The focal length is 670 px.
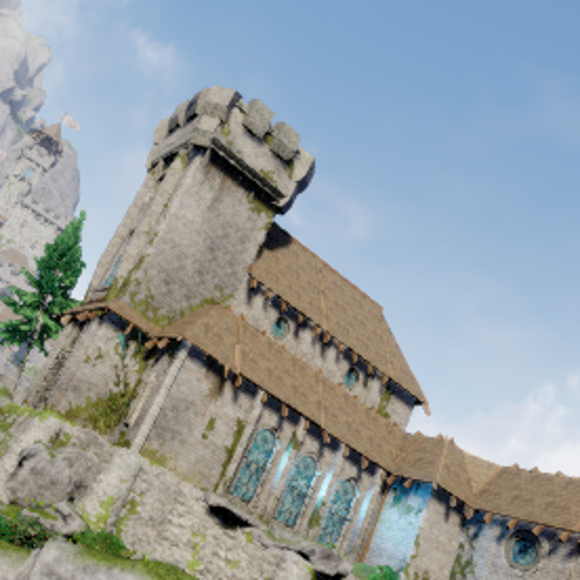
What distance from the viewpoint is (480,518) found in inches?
1481

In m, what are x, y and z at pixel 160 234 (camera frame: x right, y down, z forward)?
(-6.99, -2.94, 34.79)

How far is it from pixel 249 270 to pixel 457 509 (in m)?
16.8

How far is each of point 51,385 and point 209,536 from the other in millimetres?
11378

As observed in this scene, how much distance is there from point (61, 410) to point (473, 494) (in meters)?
22.5

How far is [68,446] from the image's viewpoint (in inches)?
1164

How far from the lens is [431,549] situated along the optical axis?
36327mm

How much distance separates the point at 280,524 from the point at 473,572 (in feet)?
32.5

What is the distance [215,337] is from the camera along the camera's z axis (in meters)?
33.1

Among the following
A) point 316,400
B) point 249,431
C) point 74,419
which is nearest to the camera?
point 74,419

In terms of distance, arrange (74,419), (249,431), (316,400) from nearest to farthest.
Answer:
(74,419) → (249,431) → (316,400)

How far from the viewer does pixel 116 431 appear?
104 ft

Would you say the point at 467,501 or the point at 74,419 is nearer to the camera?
the point at 74,419

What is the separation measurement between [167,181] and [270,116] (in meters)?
7.09

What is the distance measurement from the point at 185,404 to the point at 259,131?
53.0 feet

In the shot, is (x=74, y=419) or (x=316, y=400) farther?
(x=316, y=400)

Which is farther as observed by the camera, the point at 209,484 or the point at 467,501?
the point at 467,501

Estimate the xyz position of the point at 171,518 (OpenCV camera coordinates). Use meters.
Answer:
(-5.50, 10.25, 29.78)

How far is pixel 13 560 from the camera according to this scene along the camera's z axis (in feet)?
63.2

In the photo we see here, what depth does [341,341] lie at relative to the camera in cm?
4105

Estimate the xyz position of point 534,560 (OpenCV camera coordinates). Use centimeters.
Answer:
(1115, 1280, 3462)

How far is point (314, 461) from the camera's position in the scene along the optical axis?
118 feet

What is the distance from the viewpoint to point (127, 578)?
60.2 ft
